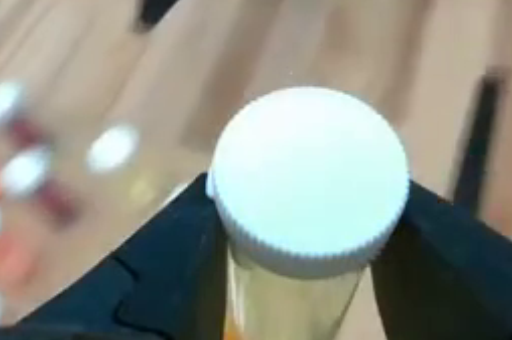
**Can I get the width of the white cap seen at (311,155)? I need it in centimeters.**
About 2.5 cm

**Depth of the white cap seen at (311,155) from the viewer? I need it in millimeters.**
About 85 mm

